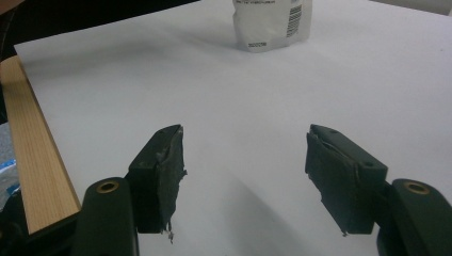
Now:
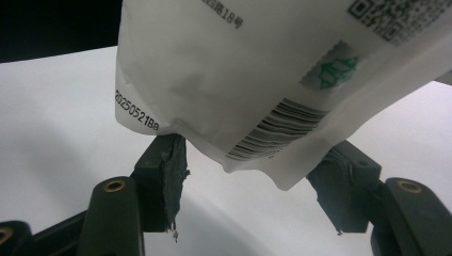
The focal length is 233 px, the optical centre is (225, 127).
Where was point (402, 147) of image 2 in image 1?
[448, 99]
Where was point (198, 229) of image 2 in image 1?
[231, 160]
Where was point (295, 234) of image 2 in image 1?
hidden
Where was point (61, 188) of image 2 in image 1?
[121, 126]
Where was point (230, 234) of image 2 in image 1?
[259, 165]
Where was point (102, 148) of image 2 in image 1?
[151, 98]
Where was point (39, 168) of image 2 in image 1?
[104, 112]
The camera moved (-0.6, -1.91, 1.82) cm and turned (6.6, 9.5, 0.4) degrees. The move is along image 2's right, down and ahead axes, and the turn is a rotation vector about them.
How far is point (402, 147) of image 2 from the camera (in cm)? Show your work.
In image 1: (448, 99)
Lens distortion: small
Without the rotation = (448, 99) rotated by (-6.6, -9.5, -0.4) degrees = (382, 127)
Parallax in x = 382 - 402 = -20 px
Pixels from centre = 382 - 225 = 157 px
Depth = (focal length × move right - pixels from centre × move ahead) / parallax = (233 × (-0.6) - 157 × 1.82) / (-20) = (-139.8 - 285.74) / (-20) = -425.54 / (-20) = 21.3 cm
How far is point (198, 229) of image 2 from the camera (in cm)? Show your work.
In image 1: (231, 160)
Lens distortion: small
Without the rotation = (231, 160) rotated by (-6.6, -9.5, -0.4) degrees = (192, 189)
Parallax in y = 189 - 229 = -40 px
Pixels from centre = 189 - 127 = 62 px
Depth = (focal length × move down - pixels from centre × move ahead) / parallax = (233 × (-1.91) - 62 × 1.82) / (-40) = (-445.03 - 112.84) / (-40) = -557.87 / (-40) = 13.9 cm
